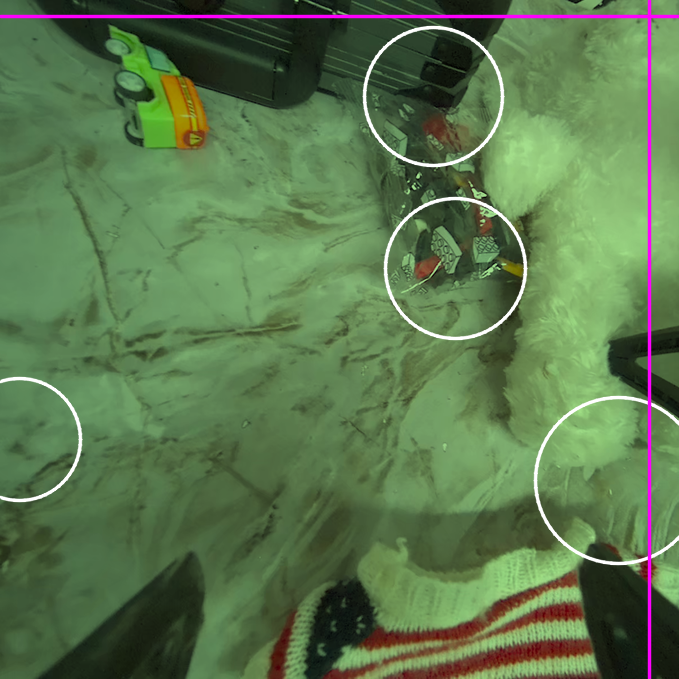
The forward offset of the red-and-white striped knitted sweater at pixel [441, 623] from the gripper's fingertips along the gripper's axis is 26 mm.
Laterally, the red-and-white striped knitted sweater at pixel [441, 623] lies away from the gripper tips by 21 mm to the right.
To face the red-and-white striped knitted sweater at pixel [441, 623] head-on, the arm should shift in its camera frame down.
